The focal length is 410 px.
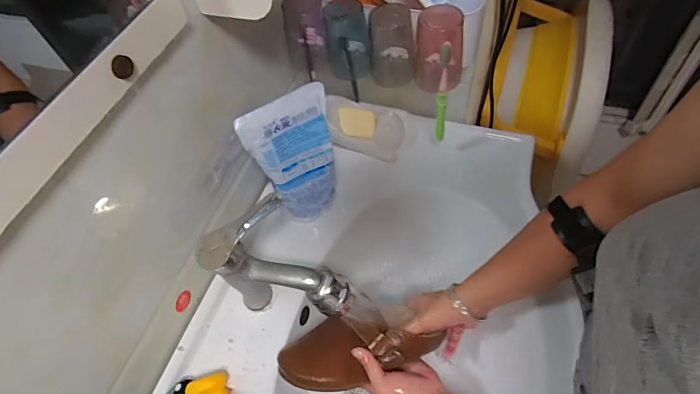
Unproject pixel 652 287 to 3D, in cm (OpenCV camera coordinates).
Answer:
(20.1, 6.0, 27.4)

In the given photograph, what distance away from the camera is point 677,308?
250mm

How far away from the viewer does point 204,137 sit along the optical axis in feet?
1.730

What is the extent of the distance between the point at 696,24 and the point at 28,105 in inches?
57.62

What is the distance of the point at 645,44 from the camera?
120.9 cm

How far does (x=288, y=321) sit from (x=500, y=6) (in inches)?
20.95

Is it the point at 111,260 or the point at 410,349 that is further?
the point at 410,349

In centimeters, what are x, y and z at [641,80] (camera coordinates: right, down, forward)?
(90.0, -36.1, 127.5)

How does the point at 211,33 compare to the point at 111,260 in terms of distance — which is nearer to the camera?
the point at 111,260

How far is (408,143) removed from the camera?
755 millimetres

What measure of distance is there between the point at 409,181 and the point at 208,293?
36.5 centimetres

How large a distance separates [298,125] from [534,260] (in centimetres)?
33.6

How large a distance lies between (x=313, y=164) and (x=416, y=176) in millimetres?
207

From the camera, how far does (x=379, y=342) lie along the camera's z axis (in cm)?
52.3

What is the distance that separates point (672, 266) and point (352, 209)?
18.99 inches

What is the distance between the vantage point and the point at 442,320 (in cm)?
53.2

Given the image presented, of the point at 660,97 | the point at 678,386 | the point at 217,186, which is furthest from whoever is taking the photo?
the point at 660,97

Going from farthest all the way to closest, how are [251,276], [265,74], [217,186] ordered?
[265,74] > [217,186] > [251,276]

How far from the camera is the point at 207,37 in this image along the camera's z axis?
0.499m

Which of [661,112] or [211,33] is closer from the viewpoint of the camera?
[211,33]

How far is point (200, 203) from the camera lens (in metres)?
0.534

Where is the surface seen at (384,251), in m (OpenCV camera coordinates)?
(0.060, 0.094, 0.714)

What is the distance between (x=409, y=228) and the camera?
705mm
